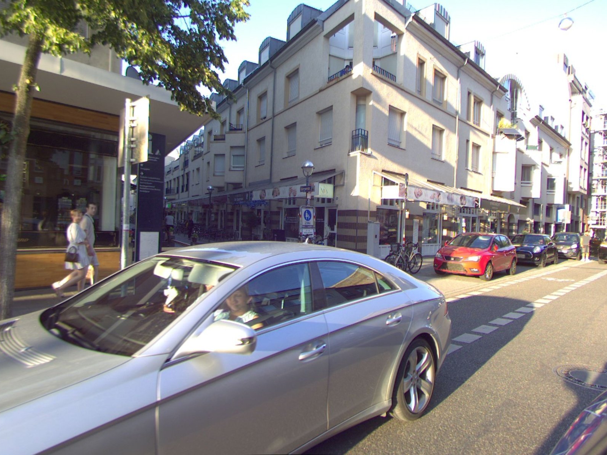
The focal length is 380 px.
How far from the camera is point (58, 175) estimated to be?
51.5ft

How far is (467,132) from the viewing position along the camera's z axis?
21833mm

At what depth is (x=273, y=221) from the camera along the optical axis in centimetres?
2157

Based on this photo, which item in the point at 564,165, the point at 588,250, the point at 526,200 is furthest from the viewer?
the point at 564,165

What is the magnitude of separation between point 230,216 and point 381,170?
15.3 meters

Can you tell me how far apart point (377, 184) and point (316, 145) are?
151 inches

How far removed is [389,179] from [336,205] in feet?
8.55

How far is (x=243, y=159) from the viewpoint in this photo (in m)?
26.5

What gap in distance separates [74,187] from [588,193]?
56179 mm

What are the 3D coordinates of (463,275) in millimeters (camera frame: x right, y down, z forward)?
(5097, 1488, 12186)

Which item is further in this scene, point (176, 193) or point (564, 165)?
point (176, 193)

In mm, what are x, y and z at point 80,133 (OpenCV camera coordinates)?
(-4690, -1898, 7768)

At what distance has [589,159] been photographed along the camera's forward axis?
43190 millimetres

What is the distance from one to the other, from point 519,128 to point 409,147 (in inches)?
662

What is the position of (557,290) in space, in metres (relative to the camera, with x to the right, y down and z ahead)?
(6.42, 1.54, 9.71)

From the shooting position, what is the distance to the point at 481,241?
40.7ft

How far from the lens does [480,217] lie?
24.1 metres

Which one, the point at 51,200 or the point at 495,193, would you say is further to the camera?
the point at 495,193

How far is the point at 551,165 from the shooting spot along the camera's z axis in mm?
35142

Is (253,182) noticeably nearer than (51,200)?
No

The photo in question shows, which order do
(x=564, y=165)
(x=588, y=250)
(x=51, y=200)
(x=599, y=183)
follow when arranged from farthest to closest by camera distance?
1. (x=599, y=183)
2. (x=564, y=165)
3. (x=588, y=250)
4. (x=51, y=200)

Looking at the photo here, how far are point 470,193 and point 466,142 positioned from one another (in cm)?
405

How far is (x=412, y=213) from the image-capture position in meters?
17.7
